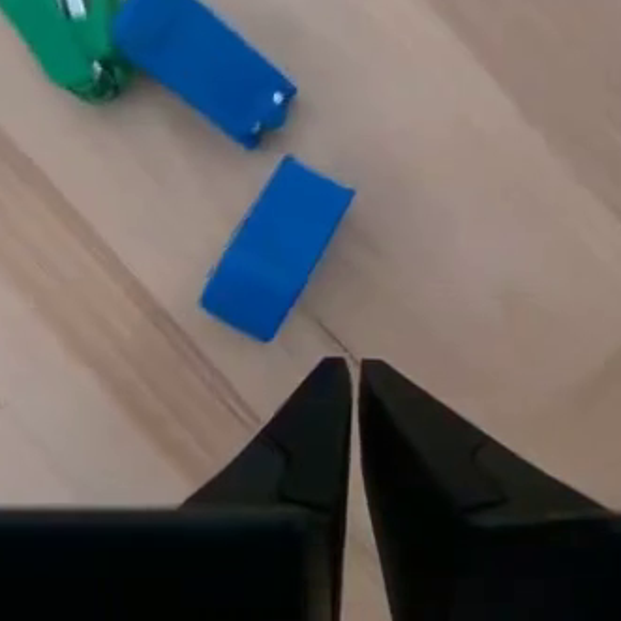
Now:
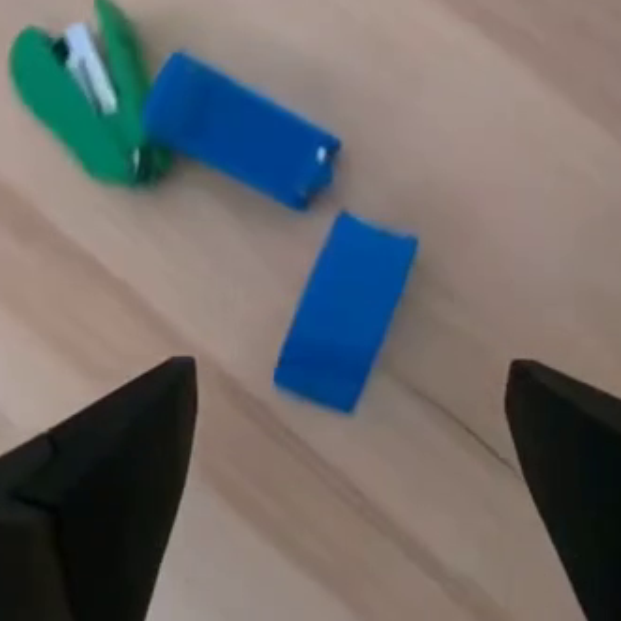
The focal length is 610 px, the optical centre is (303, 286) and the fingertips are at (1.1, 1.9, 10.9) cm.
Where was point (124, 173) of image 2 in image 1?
[82, 79]
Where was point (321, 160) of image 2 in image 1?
[277, 102]
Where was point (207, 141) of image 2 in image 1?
[170, 63]
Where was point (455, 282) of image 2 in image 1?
[381, 237]
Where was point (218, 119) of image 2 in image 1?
[185, 43]
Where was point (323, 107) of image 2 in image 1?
[286, 56]
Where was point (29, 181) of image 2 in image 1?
out of view
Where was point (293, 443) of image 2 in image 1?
[193, 355]
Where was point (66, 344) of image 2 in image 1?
out of view
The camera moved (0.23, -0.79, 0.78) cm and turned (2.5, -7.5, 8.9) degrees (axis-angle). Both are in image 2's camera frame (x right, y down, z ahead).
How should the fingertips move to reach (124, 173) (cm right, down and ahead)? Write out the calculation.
In image 1: (82, 79)
Lens distortion: small
Without the rotation = (82, 79) rotated by (-2.5, 7.5, -8.9) degrees = (145, 144)
Shift in y = 144 − 173 = -29 px
Pixels from centre = 144 − 286 = -142 px
Depth = (focal length × move down − pixels from centre × move ahead) / shift = (610 × (-0.79) − (-142) × 0.78) / (-29) = (-481.9 − (-110.76)) / (-29) = -371.14 / (-29) = 12.8 cm
Right of the camera = (x − centre x) × depth / focal length = (124 − 303) × 12.8 / 610 = -3.8 cm
Down from the camera = (y − centre y) × depth / focal length = (173 − 286) × 12.8 / 610 = -2.4 cm
Offset = (right, down, depth) − fingertips = (-3.8, -2.4, 12.8) − (1.1, 1.9, 10.9) = (-4.9, -4.3, 1.9) cm
Between the fingers? no
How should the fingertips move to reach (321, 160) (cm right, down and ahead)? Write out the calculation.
In image 1: (277, 102)
Lens distortion: small
Without the rotation = (277, 102) rotated by (-2.5, 7.5, -8.9) degrees = (331, 131)
Shift in y = 131 − 160 = -29 px
Pixels from centre = 131 − 286 = -155 px
Depth = (focal length × move down − pixels from centre × move ahead) / shift = (610 × (-0.79) − (-155) × 0.78) / (-29) = (-481.9 − (-120.9)) / (-29) = -361 / (-29) = 12.4 cm
Right of the camera = (x − centre x) × depth / focal length = (321 − 303) × 12.4 / 610 = 0.4 cm
Down from the camera = (y − centre y) × depth / focal length = (160 − 286) × 12.4 / 610 = -2.6 cm
Offset = (right, down, depth) − fingertips = (0.4, -2.6, 12.4) − (1.1, 1.9, 10.9) = (-0.7, -4.5, 1.5) cm
Between the fingers? no
